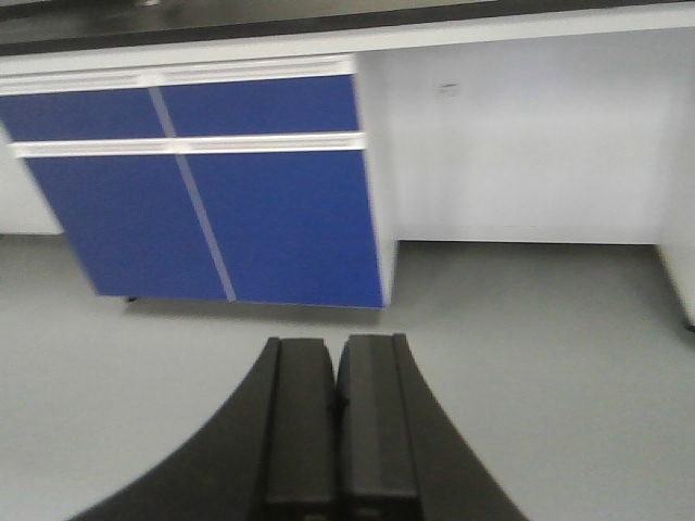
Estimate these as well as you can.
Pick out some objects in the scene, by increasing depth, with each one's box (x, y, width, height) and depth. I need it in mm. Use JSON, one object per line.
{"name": "blue cabinet", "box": [162, 75, 197, 62], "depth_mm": 957}
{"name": "blue cabinet", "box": [0, 89, 164, 52], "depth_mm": 1055}
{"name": "blue cabinet", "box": [188, 151, 195, 156], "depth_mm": 1154}
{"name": "blue cabinet", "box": [27, 155, 198, 143], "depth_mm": 1239}

